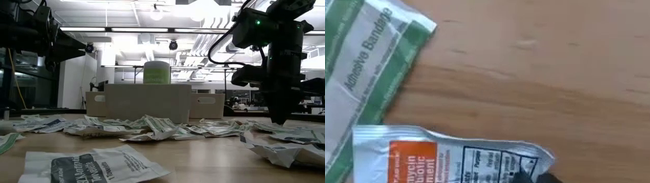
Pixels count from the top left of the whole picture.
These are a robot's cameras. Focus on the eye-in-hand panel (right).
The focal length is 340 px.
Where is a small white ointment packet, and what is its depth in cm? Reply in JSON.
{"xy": [439, 177], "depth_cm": 10.2}
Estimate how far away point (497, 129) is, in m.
0.095
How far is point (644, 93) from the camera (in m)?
0.089
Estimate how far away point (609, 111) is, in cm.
9.1
